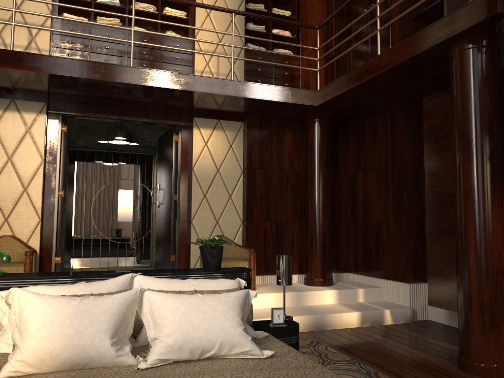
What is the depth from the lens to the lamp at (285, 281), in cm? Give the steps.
Opposite edges: (284, 254), (285, 321)
Physical size across the line of sight ≈ 40.3 cm
Size in pixels = sqrt((285 - 284)^2 + (321 - 254)^2) = 67 px
Focal length ≈ 440 px
Distance = focal length * physical size / size in pixels = 440 * 40.3 / 67 = 264.7 cm
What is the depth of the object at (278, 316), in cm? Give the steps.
Opposite edges: (277, 307), (277, 327)
Physical size across the line of sight ≈ 11.0 cm
Size in pixels = 327 - 307 = 20 px
Distance = focal length * physical size / size in pixels = 440 * 11.0 / 20 = 242.0 cm
